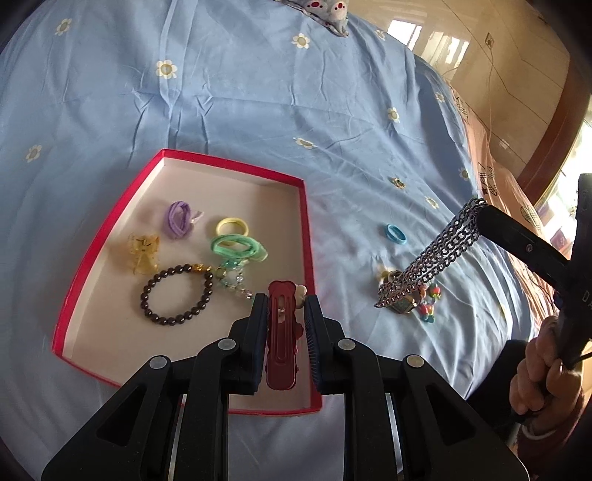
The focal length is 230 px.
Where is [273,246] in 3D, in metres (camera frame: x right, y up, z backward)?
(-0.013, -0.004, -0.255)

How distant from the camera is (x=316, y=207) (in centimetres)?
32.6

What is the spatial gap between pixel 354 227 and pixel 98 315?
328 mm

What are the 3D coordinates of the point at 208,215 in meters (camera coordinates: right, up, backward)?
(-0.090, 0.033, -0.255)

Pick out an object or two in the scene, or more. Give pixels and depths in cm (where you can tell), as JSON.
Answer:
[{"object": "red box", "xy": [110, 221], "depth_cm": 17.9}, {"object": "amber clip", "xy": [142, 251], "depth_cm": 17.4}, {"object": "dark bead bracelet", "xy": [175, 292]}, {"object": "dark red hair clip", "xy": [281, 333], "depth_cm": 10.7}, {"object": "blue ring-shaped hair tie", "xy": [395, 234]}, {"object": "silver chain", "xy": [440, 251]}]

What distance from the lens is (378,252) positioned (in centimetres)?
30.1

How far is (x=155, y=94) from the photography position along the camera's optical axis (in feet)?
1.021

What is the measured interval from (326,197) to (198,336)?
26.5 centimetres

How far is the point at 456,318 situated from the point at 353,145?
0.423m

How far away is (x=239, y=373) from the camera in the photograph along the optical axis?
0.069 metres

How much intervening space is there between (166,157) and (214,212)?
122mm

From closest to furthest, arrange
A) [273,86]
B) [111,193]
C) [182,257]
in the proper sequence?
[182,257] → [111,193] → [273,86]

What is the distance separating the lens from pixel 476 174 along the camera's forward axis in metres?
0.598

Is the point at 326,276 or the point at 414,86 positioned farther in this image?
the point at 414,86

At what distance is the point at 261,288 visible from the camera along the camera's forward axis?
217 mm

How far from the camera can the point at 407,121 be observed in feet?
1.837

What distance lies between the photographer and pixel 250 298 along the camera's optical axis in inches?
8.10

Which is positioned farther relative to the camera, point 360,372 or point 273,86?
point 273,86
